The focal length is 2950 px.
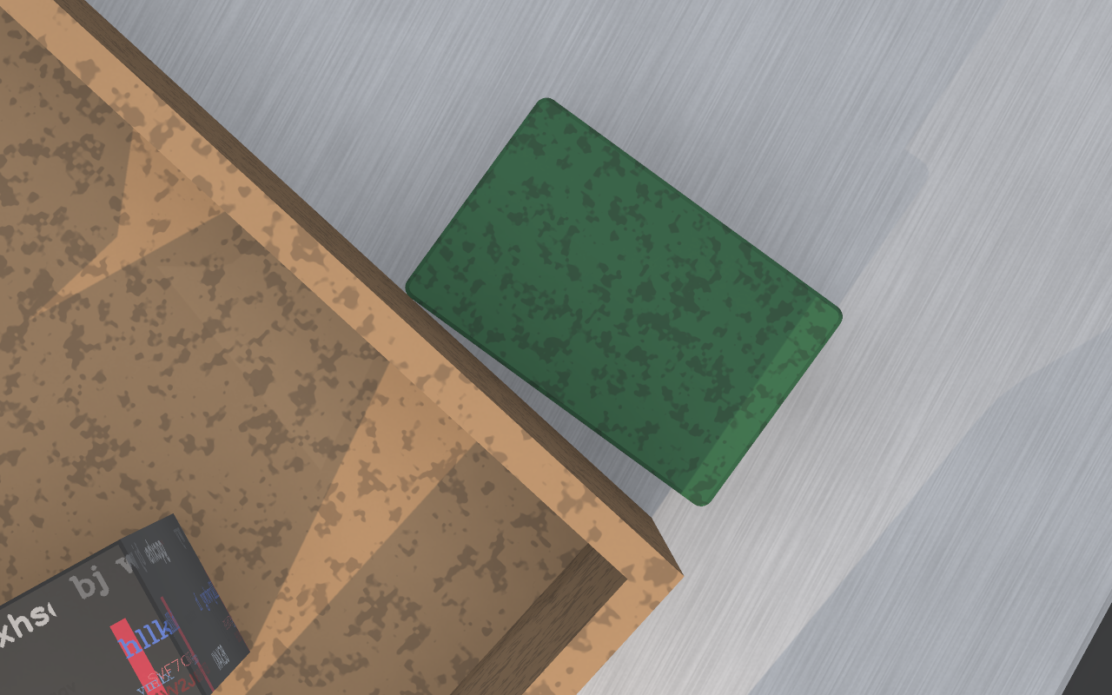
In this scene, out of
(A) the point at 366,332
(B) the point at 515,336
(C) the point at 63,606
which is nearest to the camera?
(A) the point at 366,332

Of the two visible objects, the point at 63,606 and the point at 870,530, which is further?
the point at 870,530

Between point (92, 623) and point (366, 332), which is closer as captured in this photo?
point (366, 332)

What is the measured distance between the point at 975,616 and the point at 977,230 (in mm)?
93

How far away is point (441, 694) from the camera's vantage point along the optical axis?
706 mm

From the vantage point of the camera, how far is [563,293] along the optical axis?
67.1 cm

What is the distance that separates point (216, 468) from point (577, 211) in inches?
4.34

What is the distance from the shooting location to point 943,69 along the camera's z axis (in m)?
0.709

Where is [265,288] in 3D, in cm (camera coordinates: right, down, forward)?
(-6.9, -1.4, 70.6)

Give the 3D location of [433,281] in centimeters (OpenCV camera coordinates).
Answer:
(-2.8, -1.5, 67.1)

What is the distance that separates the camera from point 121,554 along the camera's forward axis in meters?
0.616

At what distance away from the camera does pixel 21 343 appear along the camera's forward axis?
0.705m

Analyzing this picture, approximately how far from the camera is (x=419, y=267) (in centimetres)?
67.1

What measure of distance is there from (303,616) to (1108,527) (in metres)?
0.194

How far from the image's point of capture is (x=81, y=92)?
70.5 centimetres

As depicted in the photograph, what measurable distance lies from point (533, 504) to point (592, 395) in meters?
0.046

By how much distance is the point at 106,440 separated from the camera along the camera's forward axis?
2.315ft
